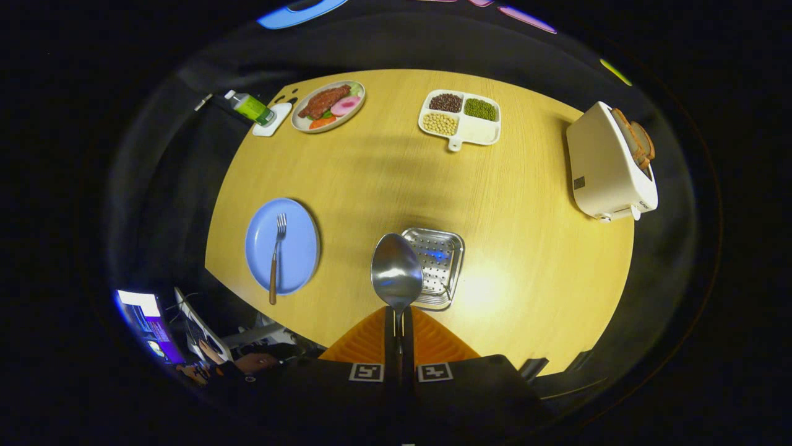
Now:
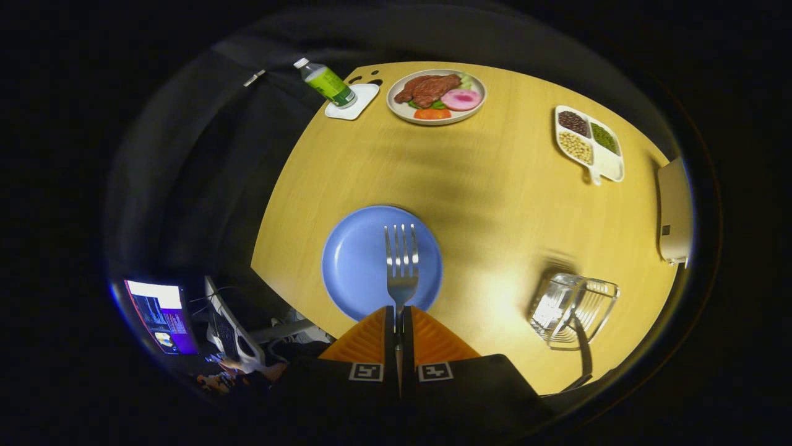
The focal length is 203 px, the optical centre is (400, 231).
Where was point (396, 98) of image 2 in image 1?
[299, 114]
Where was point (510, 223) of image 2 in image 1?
[372, 199]
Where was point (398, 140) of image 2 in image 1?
[297, 148]
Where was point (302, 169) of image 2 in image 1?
[236, 181]
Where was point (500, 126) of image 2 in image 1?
[373, 122]
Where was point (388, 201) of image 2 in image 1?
[288, 196]
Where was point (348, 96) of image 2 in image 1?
[267, 116]
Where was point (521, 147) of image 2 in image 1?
[386, 137]
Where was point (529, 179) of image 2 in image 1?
[390, 161]
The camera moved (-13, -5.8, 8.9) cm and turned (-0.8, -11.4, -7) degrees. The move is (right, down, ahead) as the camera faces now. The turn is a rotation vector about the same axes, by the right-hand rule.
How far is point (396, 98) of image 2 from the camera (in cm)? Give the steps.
Match in image 1: (299, 114)
Lens distortion: too large to triangulate
Depth ≈ 35.4 cm
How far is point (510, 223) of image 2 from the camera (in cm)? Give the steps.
Match in image 1: (372, 199)
Lens distortion: too large to triangulate
Depth ≈ 26.2 cm
